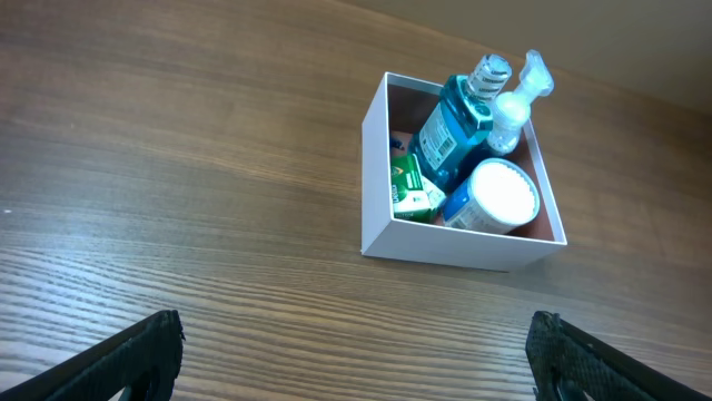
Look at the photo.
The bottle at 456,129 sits 37.5 centimeters from the camera.
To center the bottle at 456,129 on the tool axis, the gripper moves 10.4 centimeters to the right and 2.6 centimeters down.
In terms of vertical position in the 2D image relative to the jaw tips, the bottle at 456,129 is further up.
